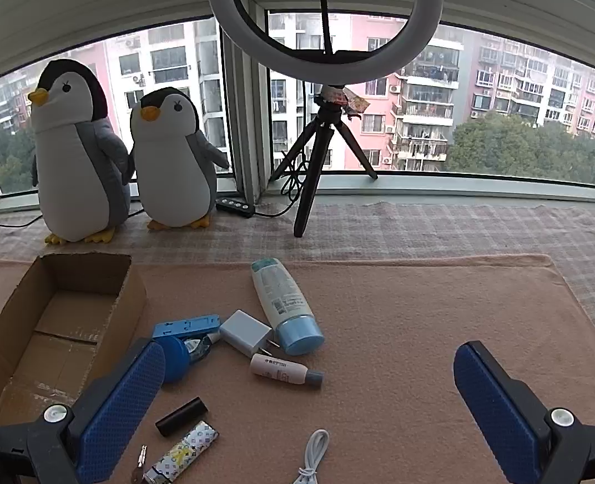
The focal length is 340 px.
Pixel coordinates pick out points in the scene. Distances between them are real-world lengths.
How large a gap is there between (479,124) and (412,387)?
1.618ft

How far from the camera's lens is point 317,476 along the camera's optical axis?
9.33 inches

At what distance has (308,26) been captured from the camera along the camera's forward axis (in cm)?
44.0

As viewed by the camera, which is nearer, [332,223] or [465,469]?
[465,469]

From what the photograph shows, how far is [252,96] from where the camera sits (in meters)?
0.474

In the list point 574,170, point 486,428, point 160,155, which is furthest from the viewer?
point 574,170

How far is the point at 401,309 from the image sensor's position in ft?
1.246

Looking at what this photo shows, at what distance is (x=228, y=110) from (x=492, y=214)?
1.562 feet

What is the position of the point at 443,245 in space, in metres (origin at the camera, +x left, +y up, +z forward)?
(-0.216, -0.005, 0.473)

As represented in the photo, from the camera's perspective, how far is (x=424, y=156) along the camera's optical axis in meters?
0.588

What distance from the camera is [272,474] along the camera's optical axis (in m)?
0.239

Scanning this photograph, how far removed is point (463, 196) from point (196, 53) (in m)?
0.532

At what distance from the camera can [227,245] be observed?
48.5 centimetres

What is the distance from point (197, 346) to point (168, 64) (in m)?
0.439

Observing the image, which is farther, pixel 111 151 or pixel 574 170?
pixel 574 170

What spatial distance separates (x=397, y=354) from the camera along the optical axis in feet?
1.088

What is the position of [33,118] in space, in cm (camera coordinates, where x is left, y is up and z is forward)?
(41.1, 19.0, 38.7)
